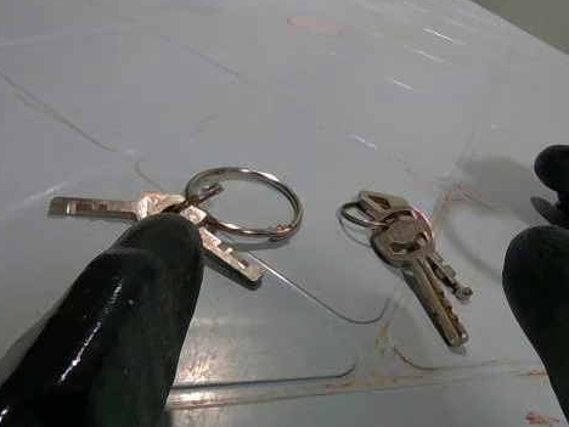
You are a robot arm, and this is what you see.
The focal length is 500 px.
The actual distance between point (522,197) and point (431,122) is close to 3 in.
The distance between the lens and point (431,122) is 12 in.
The z-distance from the camera to point (146,152) is 8 in.
The distance from the camera to point (466,402) comes out to 5 in.
In this image, the depth of point (91,78) is roughly 10 in.
The distance between the lens and point (522,197) is 9 in.
Comparing point (387,370) and point (148,197), the more distant object is point (148,197).
